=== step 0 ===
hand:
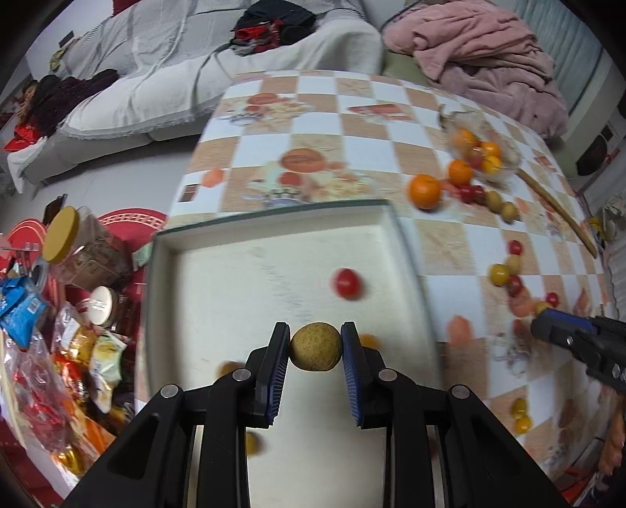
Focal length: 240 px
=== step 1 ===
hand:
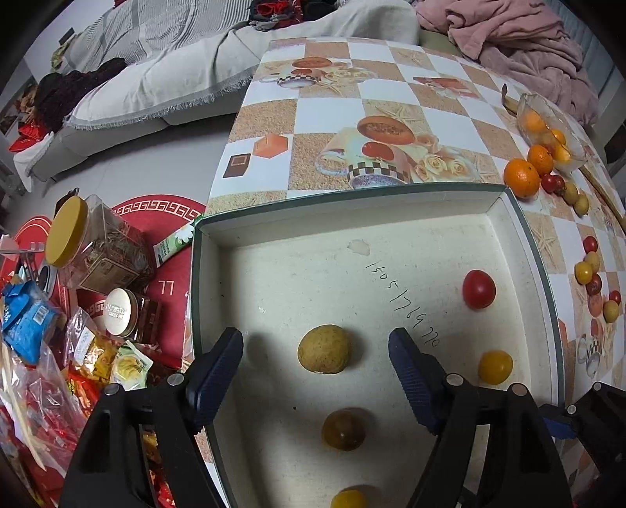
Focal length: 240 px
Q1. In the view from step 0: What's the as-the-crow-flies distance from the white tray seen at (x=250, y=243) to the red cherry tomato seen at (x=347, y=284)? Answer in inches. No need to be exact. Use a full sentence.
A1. From the white tray seen at (x=250, y=243) to the red cherry tomato seen at (x=347, y=284) it is 4 inches.

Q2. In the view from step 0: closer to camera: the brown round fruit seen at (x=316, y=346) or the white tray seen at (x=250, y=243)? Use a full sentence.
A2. The brown round fruit seen at (x=316, y=346) and the white tray seen at (x=250, y=243) differ in depth, and the closer of them is the brown round fruit.

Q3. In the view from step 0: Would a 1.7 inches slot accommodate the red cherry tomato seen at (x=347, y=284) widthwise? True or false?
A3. true

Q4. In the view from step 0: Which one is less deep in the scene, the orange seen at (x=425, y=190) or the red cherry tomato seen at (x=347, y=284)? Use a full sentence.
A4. Measured from the camera, the closer of the orange seen at (x=425, y=190) and the red cherry tomato seen at (x=347, y=284) is the red cherry tomato.

